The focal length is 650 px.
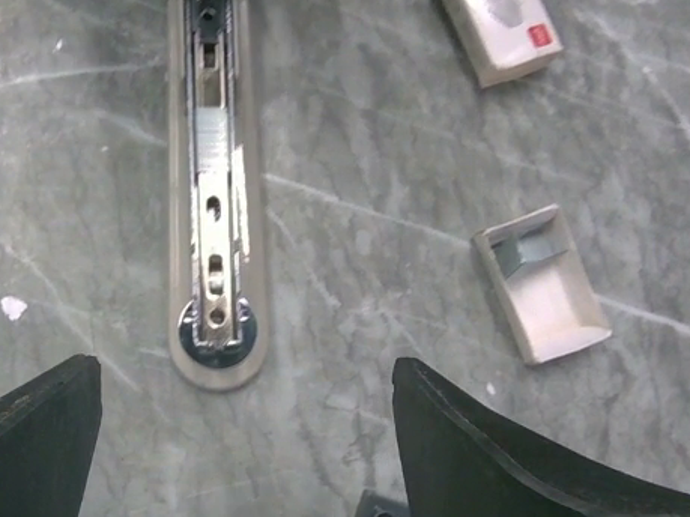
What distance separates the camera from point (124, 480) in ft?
0.735

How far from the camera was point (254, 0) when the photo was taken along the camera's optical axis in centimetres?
26.6

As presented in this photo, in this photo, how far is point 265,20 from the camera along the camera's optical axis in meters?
0.265

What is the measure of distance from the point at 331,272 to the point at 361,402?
5.0 centimetres

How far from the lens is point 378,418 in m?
0.244

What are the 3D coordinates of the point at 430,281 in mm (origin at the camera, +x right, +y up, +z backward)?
(32, -9, -257)

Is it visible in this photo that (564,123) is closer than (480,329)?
No

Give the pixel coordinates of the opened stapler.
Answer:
[217,193]

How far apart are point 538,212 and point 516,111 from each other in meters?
0.048

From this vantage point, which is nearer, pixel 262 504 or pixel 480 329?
pixel 262 504

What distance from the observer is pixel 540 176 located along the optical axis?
0.273 metres

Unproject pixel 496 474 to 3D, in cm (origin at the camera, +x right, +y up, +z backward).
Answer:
(1.9, -2.7, -8.4)

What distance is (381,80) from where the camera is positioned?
10.57 inches

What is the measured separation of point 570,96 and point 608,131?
21 millimetres

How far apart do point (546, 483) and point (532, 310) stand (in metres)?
0.175

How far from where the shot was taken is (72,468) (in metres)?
0.123

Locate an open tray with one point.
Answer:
(561, 314)

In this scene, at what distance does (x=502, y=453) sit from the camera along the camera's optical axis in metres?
0.091

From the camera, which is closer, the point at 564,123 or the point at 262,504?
the point at 262,504
